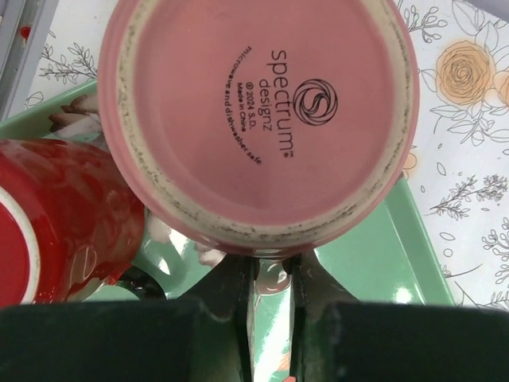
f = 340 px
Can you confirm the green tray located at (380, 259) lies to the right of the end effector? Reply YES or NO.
YES
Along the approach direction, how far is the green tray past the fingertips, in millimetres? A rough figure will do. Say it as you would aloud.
twenty-eight millimetres
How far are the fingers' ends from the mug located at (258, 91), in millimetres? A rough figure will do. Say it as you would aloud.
seventy-three millimetres
